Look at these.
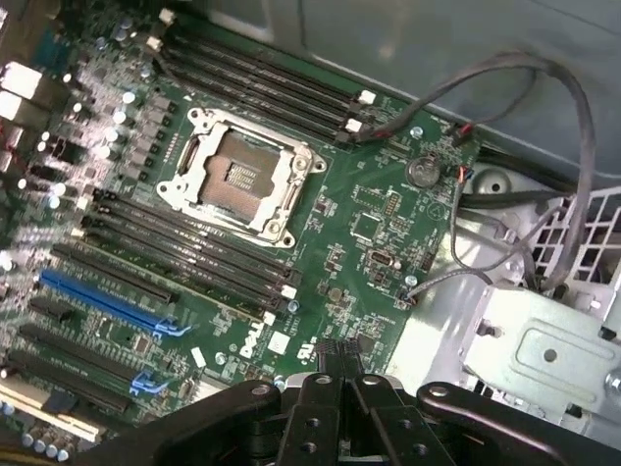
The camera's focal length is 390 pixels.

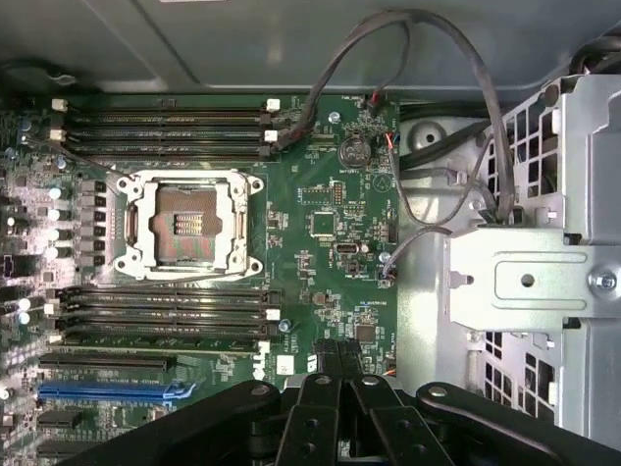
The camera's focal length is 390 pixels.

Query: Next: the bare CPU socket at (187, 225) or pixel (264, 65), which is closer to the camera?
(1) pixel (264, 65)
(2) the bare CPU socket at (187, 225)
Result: 1
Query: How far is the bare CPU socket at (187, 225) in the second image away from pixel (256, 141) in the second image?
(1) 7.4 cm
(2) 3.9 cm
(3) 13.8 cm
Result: 1
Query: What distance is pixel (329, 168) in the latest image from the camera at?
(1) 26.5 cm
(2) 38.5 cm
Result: 1
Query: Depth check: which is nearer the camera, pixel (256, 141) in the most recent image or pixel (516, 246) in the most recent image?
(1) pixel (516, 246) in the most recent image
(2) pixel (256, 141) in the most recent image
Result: 1
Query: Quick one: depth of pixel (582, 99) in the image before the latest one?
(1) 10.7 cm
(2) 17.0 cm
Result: 2
